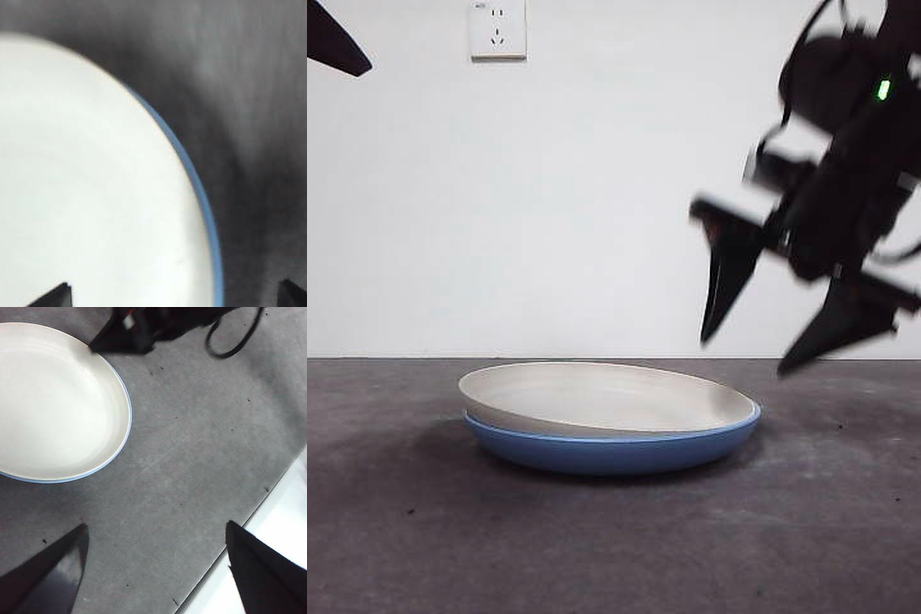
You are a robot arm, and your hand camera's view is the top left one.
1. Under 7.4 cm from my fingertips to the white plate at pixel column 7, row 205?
nope
